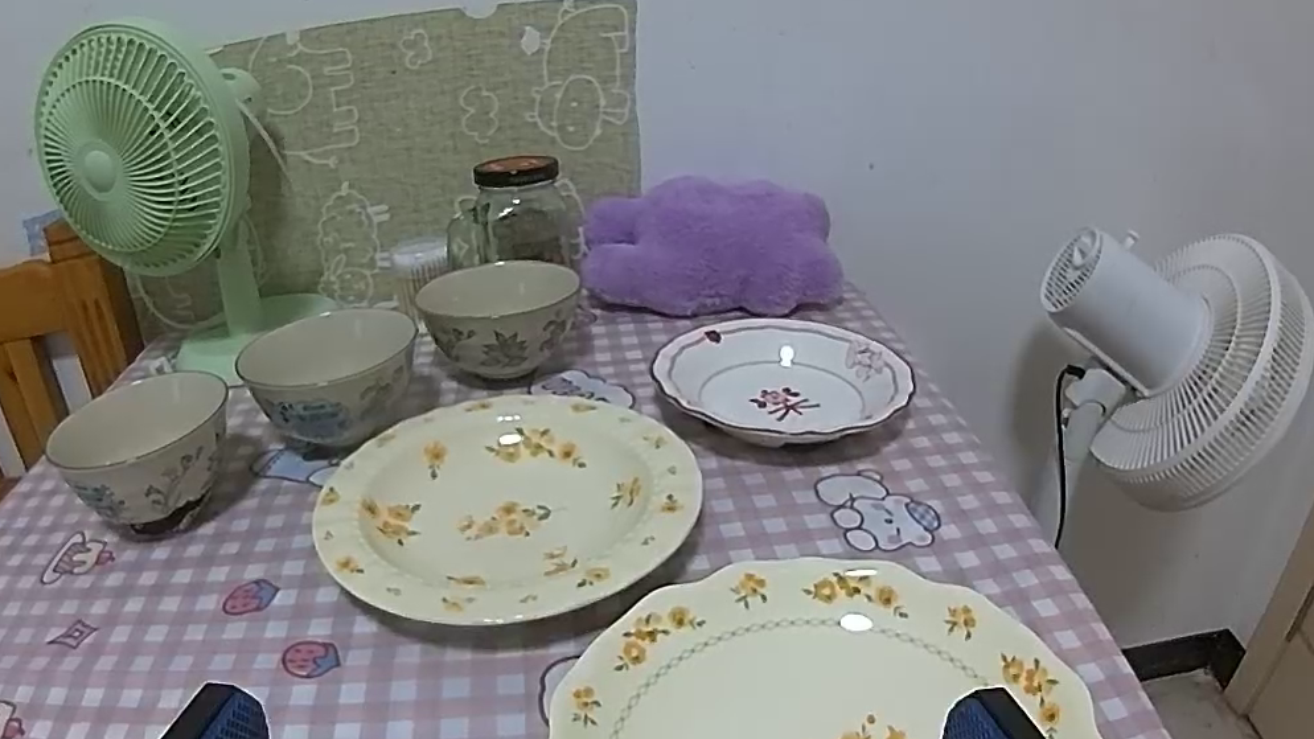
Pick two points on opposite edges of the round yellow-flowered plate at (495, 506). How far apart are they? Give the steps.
Physical span ≈ 20.1 cm
Opposite edges: (315, 536), (701, 481)
Span in the image = sqrt((701 - 315)^2 + (536 - 481)^2) = 390 px
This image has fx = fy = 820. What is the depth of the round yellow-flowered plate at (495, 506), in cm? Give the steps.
Distance = focal length * physical span / span in the image = 820 * 20.1 / 390 = 42.3 cm
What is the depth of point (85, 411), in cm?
46.2
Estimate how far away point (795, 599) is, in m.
0.353
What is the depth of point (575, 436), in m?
0.487
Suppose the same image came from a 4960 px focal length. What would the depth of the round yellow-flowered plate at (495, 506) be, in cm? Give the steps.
Distance = focal length * physical span / span in the image = 4960 * 20.1 / 390 = 255.6 cm
